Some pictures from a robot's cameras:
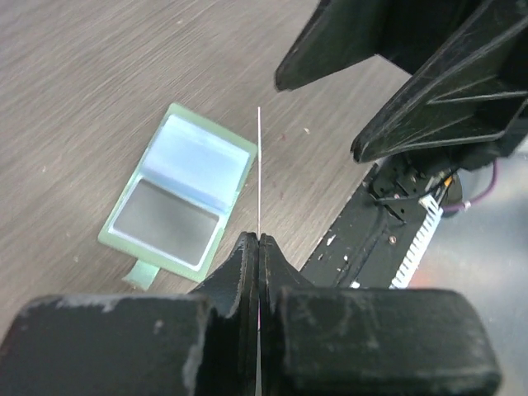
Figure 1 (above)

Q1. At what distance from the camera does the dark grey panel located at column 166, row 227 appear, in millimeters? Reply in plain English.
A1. The depth is 309 millimetres.

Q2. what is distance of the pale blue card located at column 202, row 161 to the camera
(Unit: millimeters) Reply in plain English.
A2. I'd estimate 336 millimetres.

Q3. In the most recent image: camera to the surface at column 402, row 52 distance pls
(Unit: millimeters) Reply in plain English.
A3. That's 193 millimetres.

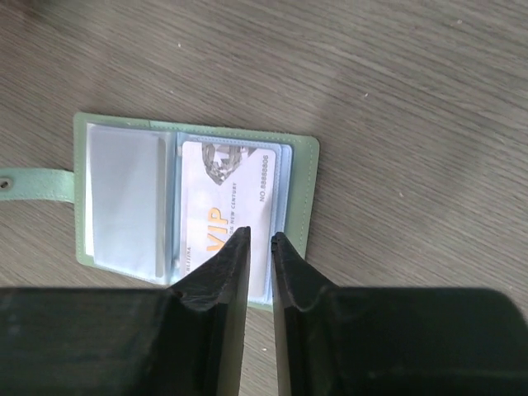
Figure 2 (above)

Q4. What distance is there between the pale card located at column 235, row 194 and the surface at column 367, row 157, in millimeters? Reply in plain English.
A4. Somewhere around 73 millimetres.

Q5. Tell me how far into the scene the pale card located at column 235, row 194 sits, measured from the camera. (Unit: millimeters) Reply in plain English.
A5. I'd say 180 millimetres.

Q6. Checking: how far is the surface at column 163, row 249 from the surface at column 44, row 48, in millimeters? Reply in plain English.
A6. Looks like 151 millimetres.

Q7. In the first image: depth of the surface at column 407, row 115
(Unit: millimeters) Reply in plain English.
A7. The surface at column 407, row 115 sits about 133 millimetres away.

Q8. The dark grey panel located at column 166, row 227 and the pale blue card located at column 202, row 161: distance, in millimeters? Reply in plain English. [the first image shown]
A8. 77 millimetres

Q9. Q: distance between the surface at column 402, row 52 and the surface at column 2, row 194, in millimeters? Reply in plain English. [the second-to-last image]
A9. They're about 320 millimetres apart.

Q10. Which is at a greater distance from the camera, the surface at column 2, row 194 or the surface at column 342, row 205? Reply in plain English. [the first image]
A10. I'd go with the surface at column 342, row 205.

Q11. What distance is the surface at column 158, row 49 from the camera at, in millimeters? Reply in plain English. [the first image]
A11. Depth: 344 millimetres.

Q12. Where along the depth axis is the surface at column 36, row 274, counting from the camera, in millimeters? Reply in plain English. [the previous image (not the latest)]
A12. 263 millimetres from the camera.

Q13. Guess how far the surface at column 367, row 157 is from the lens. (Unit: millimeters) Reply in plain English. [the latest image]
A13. It's 165 millimetres away.

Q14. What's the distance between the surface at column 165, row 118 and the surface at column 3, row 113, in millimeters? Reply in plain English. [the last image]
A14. About 130 millimetres.

